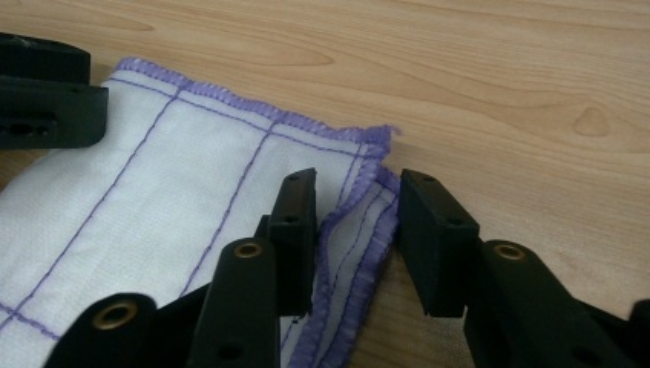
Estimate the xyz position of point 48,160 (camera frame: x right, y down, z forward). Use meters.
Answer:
(-0.112, -0.010, 0.134)

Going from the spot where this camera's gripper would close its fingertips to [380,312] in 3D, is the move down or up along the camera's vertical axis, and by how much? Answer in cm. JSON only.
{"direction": "down", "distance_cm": 3.2}

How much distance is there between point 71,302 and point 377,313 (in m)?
0.099

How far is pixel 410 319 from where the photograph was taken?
3.86 inches

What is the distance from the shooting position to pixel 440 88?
13.8cm

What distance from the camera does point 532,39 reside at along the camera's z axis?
14.7cm

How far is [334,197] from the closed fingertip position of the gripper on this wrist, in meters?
0.016

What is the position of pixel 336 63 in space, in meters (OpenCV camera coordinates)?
(0.005, -0.054, 0.149)

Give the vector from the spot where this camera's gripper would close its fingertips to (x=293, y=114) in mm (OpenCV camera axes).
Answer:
(-20, -32, 8)

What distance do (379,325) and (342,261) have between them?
23 millimetres

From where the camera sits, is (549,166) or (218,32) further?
(218,32)

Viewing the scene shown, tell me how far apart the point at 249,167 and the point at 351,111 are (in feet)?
0.170

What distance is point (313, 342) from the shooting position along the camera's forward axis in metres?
0.090

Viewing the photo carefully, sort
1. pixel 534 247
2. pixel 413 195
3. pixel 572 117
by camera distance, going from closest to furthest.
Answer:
1. pixel 413 195
2. pixel 534 247
3. pixel 572 117

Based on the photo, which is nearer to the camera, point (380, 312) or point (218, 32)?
point (380, 312)

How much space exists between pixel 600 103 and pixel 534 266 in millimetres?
105

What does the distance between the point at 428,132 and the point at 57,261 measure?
0.142 metres

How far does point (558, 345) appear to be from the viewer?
0.046m

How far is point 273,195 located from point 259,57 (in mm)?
84

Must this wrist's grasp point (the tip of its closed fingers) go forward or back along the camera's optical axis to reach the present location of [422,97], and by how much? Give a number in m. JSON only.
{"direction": "forward", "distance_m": 0.024}

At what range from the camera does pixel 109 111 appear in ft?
0.450

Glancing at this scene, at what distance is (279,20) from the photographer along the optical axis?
16.6cm

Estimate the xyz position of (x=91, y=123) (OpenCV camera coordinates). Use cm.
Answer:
(-8.1, -2.1, 11.5)

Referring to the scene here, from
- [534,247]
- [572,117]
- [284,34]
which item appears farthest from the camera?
[284,34]

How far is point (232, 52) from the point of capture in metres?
0.158

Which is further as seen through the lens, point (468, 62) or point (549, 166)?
point (468, 62)

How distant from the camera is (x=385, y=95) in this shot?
0.138 meters
